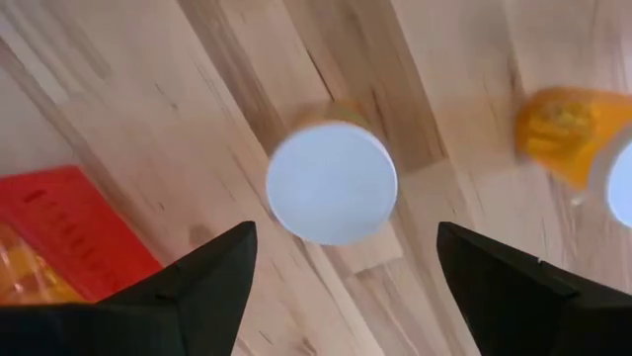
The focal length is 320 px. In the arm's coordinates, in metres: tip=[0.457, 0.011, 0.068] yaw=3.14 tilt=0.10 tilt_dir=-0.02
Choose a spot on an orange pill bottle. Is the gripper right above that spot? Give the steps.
Orange pill bottle: at (574, 125)
Where the gripper would land: (350, 226)
Offset right in the image ≈ 0.094 m
Offset up in the image ≈ 0.029 m
Image right, in the arm's axes = (cos(yaw), sin(yaw)) = (cos(3.14), sin(3.14)) = (-1.000, 0.002)
Image up, in the arm's axes = (-sin(yaw), cos(yaw)) = (-0.002, -1.000)
Move = offset right × image right + offset up × image up = 0.094 × (-1.000, 0.002) + 0.029 × (-0.002, -1.000) = (-0.094, -0.029) m
Goal = tip + move = (0.457, 0.011) + (-0.094, -0.029) = (0.363, -0.018) m
Length of the move = √((-0.094)² + (-0.029)²) = 0.098 m
Lined up (within 0.02 m)? 0.098 ≥ 0.02, so no
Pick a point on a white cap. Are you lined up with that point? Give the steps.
White cap: at (332, 176)
Where the gripper would land: (350, 226)
Offset right in the image ≈ -0.006 m
Offset up in the image ≈ 0.019 m
Image right, in the arm's axes = (cos(yaw), sin(yaw)) = (cos(3.14), sin(3.14)) = (-1.000, 0.002)
Image up, in the arm's axes = (-sin(yaw), cos(yaw)) = (-0.002, -1.000)
Move = offset right × image right + offset up × image up = -0.006 × (-1.000, 0.002) + 0.019 × (-0.002, -1.000) = (0.006, -0.019) m
Goal = tip + move = (0.457, 0.011) + (0.006, -0.019) = (0.463, -0.008) m
Length of the move = √(0.006² + (-0.019)²) = 0.01992 m
Lined up (within 0.02 m)? 0.01992 < 0.02, so yes
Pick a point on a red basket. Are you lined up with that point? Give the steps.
Red basket: at (55, 209)
Where the gripper would land: (350, 226)
Offset right in the image ≈ -0.141 m
Offset up in the image ≈ -0.011 m, ignoring height (the point only appears above the landing spot because of the viewpoint)
Image right, in the arm's axes = (cos(yaw), sin(yaw)) = (cos(3.14), sin(3.14)) = (-1.000, 0.002)
Image up, in the arm's axes = (-sin(yaw), cos(yaw)) = (-0.002, -1.000)
Move = offset right × image right + offset up × image up = -0.141 × (-1.000, 0.002) + (-0.011) × (-0.002, -1.000) = (0.141, 0.011) m
Goal = tip + move = (0.457, 0.011) + (0.141, 0.011) = (0.598, 0.022) m
Length of the move = √(0.141² + 0.011²) = 0.141 m
Lined up (within 0.02 m)? 0.141 ≥ 0.02, so no
